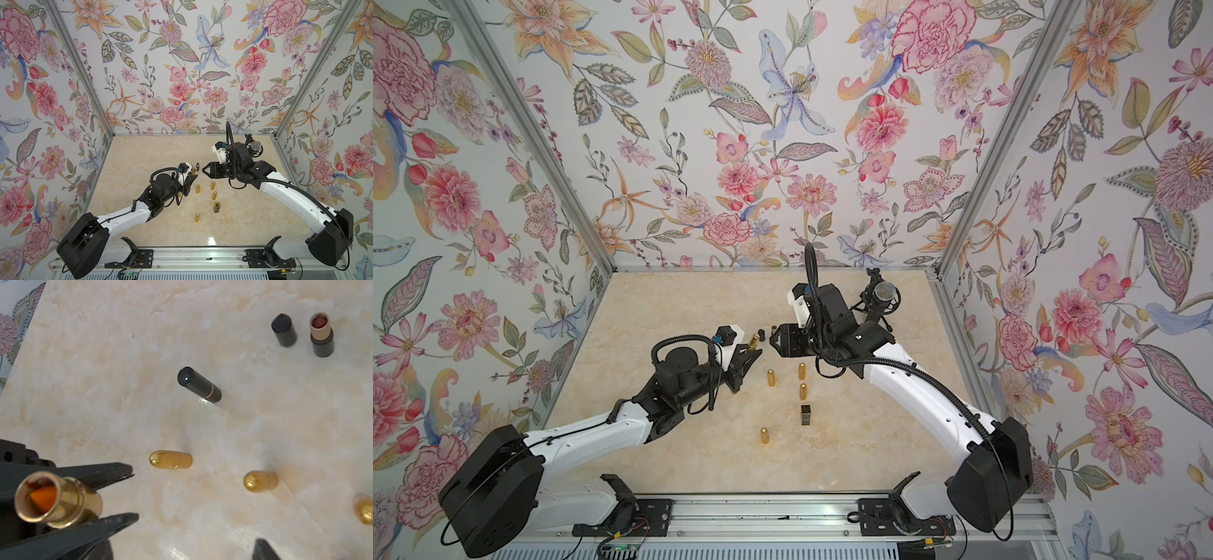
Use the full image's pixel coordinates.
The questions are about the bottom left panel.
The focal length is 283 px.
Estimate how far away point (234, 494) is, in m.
0.313
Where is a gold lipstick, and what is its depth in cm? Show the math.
Location: (58, 502)
Edge pixels: (16, 492), (101, 511)
Apparent size = sqrt((101 - 16)**2 + (511 - 492)**2) = 87 px
True size ~ 3.8 cm
Depth = focal length * true size / apparent size = 283 * 3.8 / 87 = 12.4 cm
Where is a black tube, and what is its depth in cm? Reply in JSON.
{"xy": [198, 385], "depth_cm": 28.8}
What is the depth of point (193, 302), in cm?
39.7
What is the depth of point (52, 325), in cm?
54.9
